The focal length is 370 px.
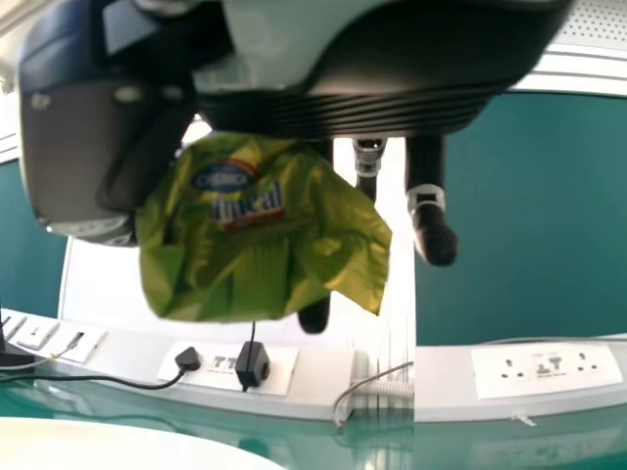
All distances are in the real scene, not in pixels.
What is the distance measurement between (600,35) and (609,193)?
1.308ft

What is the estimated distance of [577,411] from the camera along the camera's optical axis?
0.396 m

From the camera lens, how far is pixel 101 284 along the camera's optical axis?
0.703m

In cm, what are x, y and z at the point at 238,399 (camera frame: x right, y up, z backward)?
(-13.7, -23.3, -48.7)

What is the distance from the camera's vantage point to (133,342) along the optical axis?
2.019 ft

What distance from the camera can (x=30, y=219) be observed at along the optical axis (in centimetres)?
81.2

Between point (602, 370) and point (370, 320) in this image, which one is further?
point (370, 320)

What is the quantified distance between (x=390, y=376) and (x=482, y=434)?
17.7cm

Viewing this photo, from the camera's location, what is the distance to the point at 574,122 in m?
0.600

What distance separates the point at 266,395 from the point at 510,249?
1.468 feet

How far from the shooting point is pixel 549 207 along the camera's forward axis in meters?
0.578

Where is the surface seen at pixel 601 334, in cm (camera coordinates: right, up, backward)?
(43.4, -16.2, -49.8)

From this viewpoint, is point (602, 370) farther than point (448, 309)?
No

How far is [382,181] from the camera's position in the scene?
65.2cm

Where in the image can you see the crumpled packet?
(260, 230)

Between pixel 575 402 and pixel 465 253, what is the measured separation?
11.47 inches

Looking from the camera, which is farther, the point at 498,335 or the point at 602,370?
the point at 498,335

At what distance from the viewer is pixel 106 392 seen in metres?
0.502
